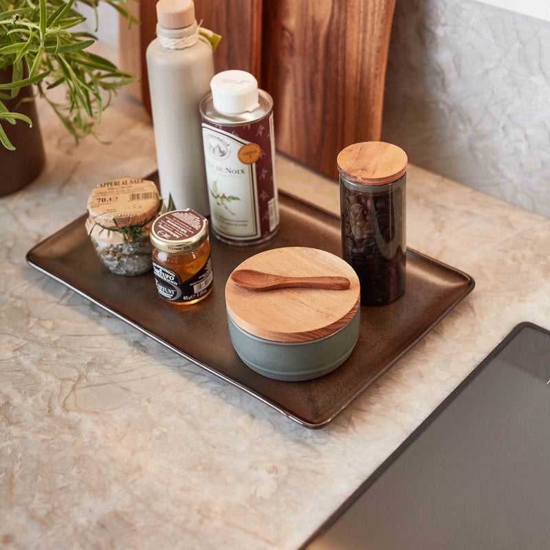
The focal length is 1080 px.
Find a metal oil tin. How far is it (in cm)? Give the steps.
Pixel: (241, 172)
Edges: (232, 71), (247, 245)
Apparent size = √((247 − 232)² + (245 − 71)²) = 175 px
True size ≈ 14.9 cm
Depth = focal length × true size / apparent size = 1080 × 14.9 / 175 = 92.0 cm
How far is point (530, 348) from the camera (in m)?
0.856
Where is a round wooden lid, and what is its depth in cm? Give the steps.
Pixel: (294, 302)
Edges: (227, 306), (359, 288)
Apparent size = √((359 − 227)² + (306 − 288)²) = 133 px
True size ≈ 10.1 cm
Depth = focal length × true size / apparent size = 1080 × 10.1 / 133 = 82.0 cm
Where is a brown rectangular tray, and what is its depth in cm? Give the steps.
Pixel: (212, 321)
Edges: (27, 259), (425, 331)
Apparent size = √((425 − 27)² + (331 − 259)²) = 404 px
True size ≈ 33.8 cm
Depth = focal length × true size / apparent size = 1080 × 33.8 / 404 = 90.4 cm
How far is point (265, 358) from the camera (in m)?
0.821
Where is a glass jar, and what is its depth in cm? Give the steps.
Pixel: (375, 218)
Edges: (369, 141), (380, 304)
Apparent size = √((380 − 369)² + (304 − 141)²) = 163 px
True size ≈ 12.7 cm
Depth = focal length × true size / apparent size = 1080 × 12.7 / 163 = 84.1 cm
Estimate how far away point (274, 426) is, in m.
0.819
